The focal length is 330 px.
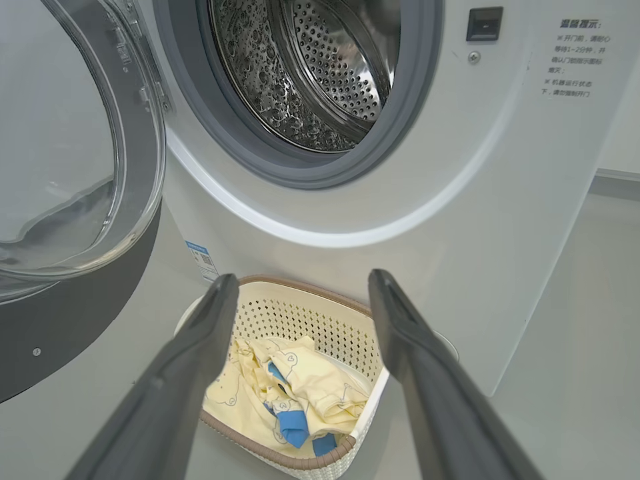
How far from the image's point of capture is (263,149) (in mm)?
447

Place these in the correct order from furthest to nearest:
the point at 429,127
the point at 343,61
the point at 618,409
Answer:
1. the point at 343,61
2. the point at 618,409
3. the point at 429,127

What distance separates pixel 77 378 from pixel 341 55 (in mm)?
769

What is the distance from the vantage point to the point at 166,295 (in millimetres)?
729

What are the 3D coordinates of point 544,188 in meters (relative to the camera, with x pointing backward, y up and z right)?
(-0.263, 0.040, 0.174)

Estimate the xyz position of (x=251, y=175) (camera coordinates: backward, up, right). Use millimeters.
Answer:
(-466, 91, -98)

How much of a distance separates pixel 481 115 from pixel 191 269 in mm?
706

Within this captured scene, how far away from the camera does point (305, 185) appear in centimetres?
42.1

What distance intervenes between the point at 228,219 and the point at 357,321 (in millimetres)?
254

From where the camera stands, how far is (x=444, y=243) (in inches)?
13.50

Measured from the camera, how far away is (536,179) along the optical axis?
0.262 metres

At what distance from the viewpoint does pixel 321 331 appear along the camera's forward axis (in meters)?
0.540

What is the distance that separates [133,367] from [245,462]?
28.3 cm

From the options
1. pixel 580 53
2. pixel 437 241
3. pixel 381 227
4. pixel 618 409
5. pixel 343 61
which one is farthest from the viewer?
pixel 343 61

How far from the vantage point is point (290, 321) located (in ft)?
1.866

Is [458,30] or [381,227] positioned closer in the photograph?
[458,30]

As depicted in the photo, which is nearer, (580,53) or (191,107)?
(580,53)

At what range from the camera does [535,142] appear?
0.247 meters

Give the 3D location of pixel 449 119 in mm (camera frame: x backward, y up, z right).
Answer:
(-283, 102, 108)

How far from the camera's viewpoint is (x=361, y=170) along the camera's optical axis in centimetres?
36.3

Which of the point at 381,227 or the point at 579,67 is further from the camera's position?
the point at 381,227

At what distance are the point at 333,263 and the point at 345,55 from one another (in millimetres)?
396

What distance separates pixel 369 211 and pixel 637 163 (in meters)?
0.738
